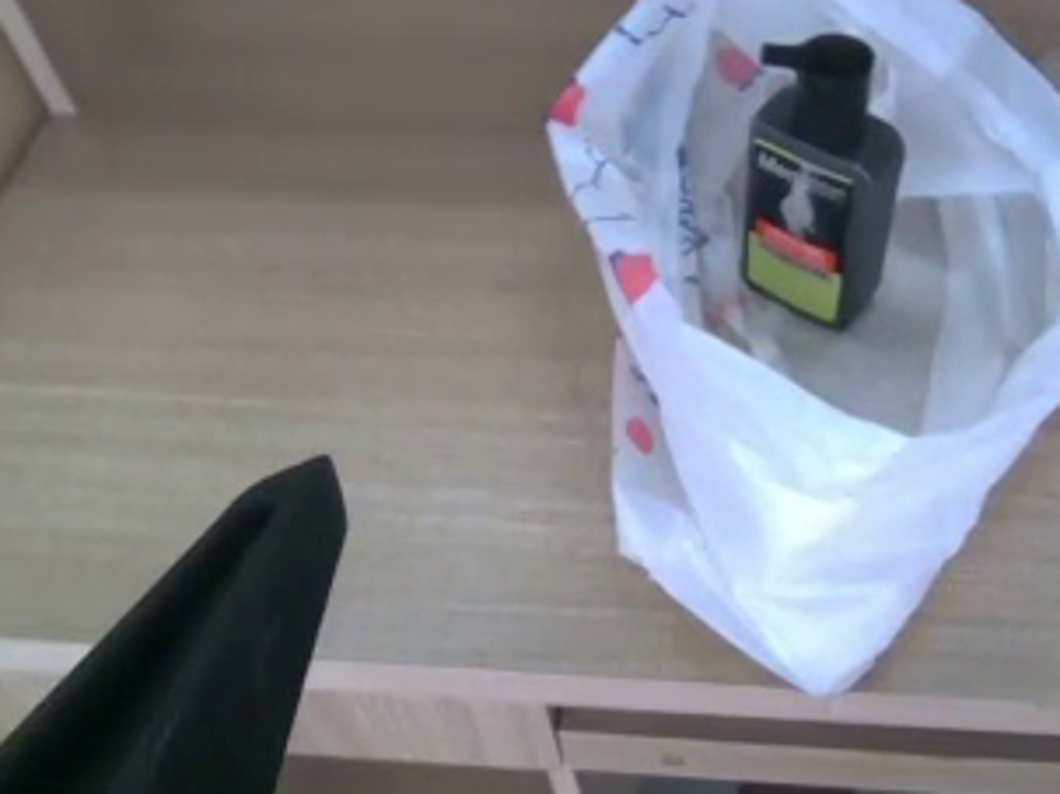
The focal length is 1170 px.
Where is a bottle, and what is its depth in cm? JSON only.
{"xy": [823, 148], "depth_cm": 47.7}
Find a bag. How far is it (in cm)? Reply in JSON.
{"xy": [823, 445], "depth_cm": 37.4}
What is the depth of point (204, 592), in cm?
10.6
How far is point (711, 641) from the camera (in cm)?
46.3
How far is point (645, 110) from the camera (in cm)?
53.8
